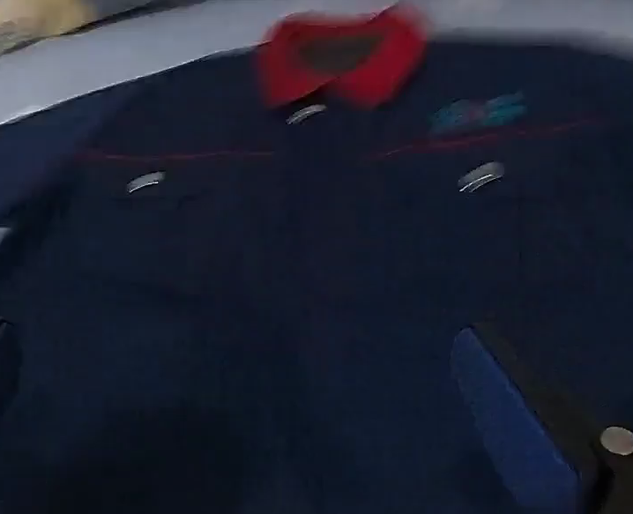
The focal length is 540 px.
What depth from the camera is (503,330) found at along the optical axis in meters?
0.30

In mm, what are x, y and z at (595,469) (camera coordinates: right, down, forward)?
(44, 34, 72)

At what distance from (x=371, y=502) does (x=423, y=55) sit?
40.3 centimetres

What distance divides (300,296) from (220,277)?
6.6cm

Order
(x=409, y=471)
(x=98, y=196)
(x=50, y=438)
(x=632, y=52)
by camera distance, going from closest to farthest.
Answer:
(x=409, y=471), (x=50, y=438), (x=632, y=52), (x=98, y=196)

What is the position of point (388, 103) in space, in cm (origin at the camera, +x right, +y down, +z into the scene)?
(6.5, -13.2, 45.9)

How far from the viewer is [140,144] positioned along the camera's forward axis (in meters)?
0.52

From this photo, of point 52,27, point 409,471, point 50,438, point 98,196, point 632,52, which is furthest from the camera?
point 52,27

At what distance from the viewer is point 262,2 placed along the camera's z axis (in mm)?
722

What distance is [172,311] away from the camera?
38.0 centimetres

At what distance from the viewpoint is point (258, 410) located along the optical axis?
1.014 ft

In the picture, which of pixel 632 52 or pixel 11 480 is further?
pixel 632 52

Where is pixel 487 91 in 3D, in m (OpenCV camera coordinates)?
(0.148, -0.134, 0.429)

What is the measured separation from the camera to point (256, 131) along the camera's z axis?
0.48m

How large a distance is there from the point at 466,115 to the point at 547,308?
0.610 ft

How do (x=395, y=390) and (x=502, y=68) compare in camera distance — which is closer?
(x=395, y=390)

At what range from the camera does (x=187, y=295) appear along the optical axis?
0.39 meters

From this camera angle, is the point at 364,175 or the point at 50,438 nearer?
the point at 50,438

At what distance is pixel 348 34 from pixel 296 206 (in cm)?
26.5

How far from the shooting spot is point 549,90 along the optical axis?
1.317ft

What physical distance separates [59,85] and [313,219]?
564 millimetres

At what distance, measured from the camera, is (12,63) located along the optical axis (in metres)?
0.89

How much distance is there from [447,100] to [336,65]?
14.3cm
